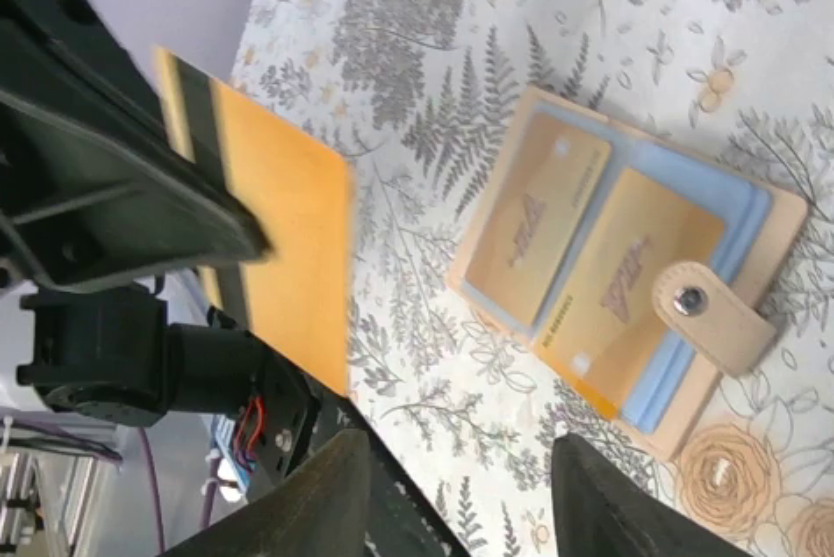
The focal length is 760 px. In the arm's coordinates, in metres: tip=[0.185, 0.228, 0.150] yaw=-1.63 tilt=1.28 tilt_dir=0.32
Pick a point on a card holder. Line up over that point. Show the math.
Card holder: at (687, 229)
Where the gripper would land: (821, 473)
Error right in the image ~ -0.033 m
Error up in the image ~ 0.088 m
Image right, in the arm's axes = (cos(yaw), sin(yaw)) = (cos(-1.63), sin(-1.63)) = (-0.059, -0.998)
Image up, in the arm's axes = (-sin(yaw), cos(yaw)) = (0.998, -0.059)
Move = error right * image right + error up * image up = -0.033 * (-0.059, -0.998) + 0.088 * (0.998, -0.059) = (0.090, 0.028) m
Target = tip + move = (0.185, 0.228) + (0.090, 0.028) = (0.275, 0.256) m
Length of the move = sqrt(0.090**2 + 0.028**2) = 0.094 m
Lined up before moving (within 0.02 m)? 0.094 >= 0.02, so no
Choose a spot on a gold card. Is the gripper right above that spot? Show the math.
Gold card: at (562, 155)
Where the gripper would land: (821, 473)
Error right in the image ~ -0.091 m
Error up in the image ~ 0.140 m
Image right, in the arm's axes = (cos(yaw), sin(yaw)) = (cos(-1.63), sin(-1.63)) = (-0.059, -0.998)
Image up, in the arm's axes = (-sin(yaw), cos(yaw)) = (0.998, -0.059)
Move = error right * image right + error up * image up = -0.091 * (-0.059, -0.998) + 0.140 * (0.998, -0.059) = (0.145, 0.083) m
Target = tip + move = (0.185, 0.228) + (0.145, 0.083) = (0.330, 0.311) m
Length of the move = sqrt(0.145**2 + 0.083**2) = 0.167 m
Lined up (within 0.02 m)? 0.167 >= 0.02, so no
